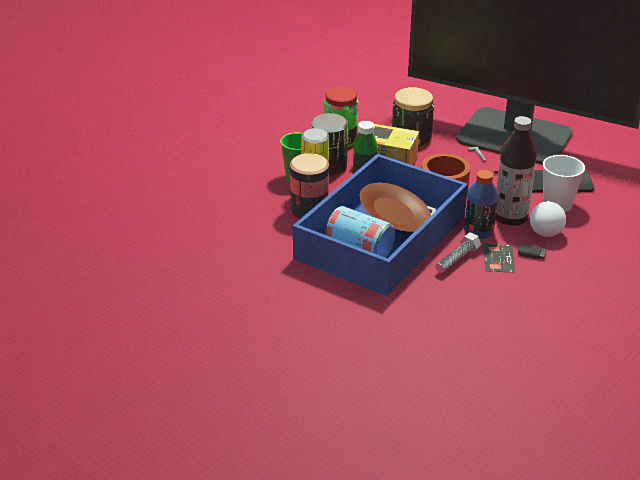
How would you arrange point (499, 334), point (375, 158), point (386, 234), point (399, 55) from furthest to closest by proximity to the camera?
1. point (399, 55)
2. point (375, 158)
3. point (386, 234)
4. point (499, 334)

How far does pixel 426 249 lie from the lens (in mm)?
2079

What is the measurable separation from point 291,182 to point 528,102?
1.882 feet

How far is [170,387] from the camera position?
179.6 centimetres

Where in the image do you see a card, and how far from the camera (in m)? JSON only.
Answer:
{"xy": [499, 258], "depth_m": 2.084}

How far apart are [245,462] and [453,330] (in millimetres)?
453

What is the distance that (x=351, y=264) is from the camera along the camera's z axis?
200.1cm

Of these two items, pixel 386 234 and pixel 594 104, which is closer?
pixel 386 234

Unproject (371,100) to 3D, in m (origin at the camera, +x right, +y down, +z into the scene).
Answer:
(0.117, -0.318, 2.578)

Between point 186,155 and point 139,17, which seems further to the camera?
point 139,17

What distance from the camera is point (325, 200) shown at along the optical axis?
2103mm

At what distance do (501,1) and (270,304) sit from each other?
815 mm

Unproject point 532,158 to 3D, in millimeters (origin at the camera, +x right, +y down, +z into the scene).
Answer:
(393, -151, 2094)

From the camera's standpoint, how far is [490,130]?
8.041 feet

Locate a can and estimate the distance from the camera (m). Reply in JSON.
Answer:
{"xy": [361, 231], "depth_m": 2.035}

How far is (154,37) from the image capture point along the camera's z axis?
2.840 m

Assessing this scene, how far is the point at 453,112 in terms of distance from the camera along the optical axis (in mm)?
2536

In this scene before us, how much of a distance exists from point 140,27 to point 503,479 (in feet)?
5.551

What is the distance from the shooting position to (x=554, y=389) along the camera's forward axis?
1799mm
